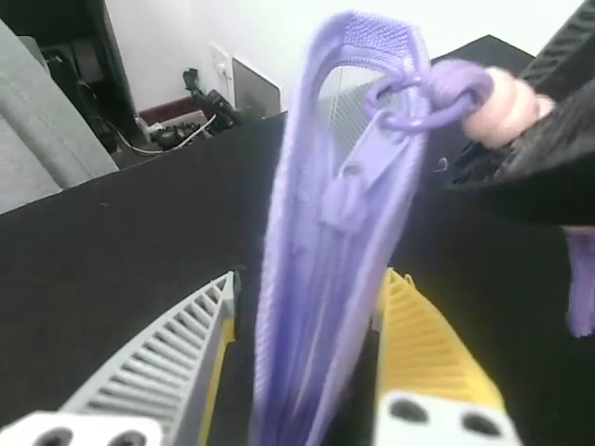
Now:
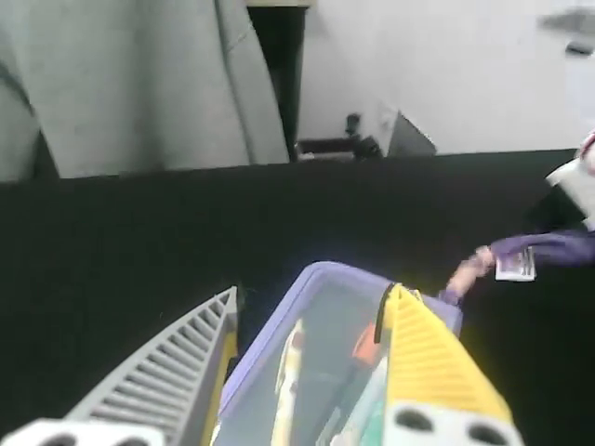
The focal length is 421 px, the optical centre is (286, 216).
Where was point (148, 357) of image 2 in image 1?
on the gripper
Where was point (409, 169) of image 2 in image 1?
[235, 142]
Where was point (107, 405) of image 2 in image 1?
on the gripper
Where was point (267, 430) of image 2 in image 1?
out of view
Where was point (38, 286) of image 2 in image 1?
out of view
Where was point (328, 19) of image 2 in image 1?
out of view
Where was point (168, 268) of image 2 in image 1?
out of view
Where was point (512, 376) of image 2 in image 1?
hidden
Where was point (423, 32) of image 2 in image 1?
out of view
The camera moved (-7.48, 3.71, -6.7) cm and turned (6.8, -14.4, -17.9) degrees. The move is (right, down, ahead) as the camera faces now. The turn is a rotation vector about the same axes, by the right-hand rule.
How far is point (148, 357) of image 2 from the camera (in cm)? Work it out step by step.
In image 1: it moves with the camera, so can't triangulate
Depth by eye ≈ 9.3 cm
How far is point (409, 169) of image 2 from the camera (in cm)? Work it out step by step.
In image 1: (235, 142)
Lens distortion: small
With the camera's turn undone = (235, 142) rotated by (-6.8, 14.4, 17.9) degrees = (357, 196)
Disparity in x = 357 - 409 = -52 px
Pixels from centre = 357 - 286 = 71 px
Depth = (focal length · move right - pixels from centre · move ahead) / disparity = (421 · (-7.48) - 71 · (-6.7)) / (-52) = (-3149.08 - (-475.7)) / (-52) = -2673.38 / (-52) = 51.4 cm
